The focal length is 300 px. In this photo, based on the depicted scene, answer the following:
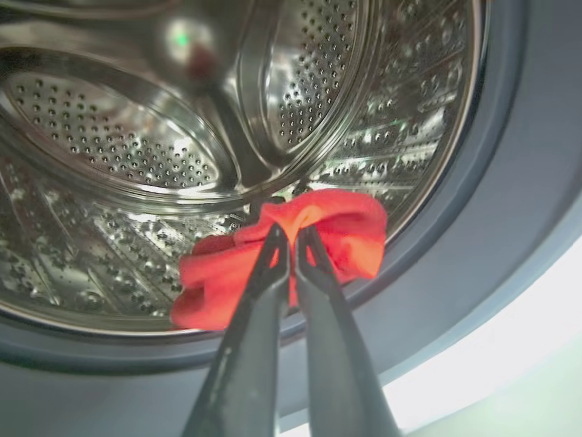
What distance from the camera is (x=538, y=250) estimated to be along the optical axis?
0.529ft

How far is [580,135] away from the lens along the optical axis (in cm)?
12.7

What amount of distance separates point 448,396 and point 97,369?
28.0 cm

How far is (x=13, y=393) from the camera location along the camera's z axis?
0.147 meters

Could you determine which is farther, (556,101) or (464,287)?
(464,287)

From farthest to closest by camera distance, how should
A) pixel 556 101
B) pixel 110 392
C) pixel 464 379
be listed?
pixel 464 379
pixel 110 392
pixel 556 101

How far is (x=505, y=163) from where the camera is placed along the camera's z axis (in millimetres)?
178

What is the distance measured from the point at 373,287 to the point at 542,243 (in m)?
0.131

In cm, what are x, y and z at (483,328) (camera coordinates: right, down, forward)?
(12.8, 7.3, 19.5)

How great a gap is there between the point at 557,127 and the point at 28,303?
0.310m

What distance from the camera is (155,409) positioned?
0.639 ft

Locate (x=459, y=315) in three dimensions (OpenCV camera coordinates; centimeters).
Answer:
(11.4, 6.6, 20.0)

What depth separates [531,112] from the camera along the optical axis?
0.503 ft

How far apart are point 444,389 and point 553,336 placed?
100 mm

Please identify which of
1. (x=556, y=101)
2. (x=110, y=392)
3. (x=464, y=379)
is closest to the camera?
(x=556, y=101)

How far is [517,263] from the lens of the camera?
17.4cm

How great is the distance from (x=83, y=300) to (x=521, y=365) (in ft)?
1.140

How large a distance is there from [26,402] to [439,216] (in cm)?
28.5

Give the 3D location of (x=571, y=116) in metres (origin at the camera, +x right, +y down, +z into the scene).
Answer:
(0.130, -0.047, 0.130)

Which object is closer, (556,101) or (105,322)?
(556,101)

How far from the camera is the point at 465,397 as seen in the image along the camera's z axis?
25.8 cm

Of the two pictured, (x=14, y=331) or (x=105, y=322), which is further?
(x=105, y=322)

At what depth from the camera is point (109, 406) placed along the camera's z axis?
182 millimetres
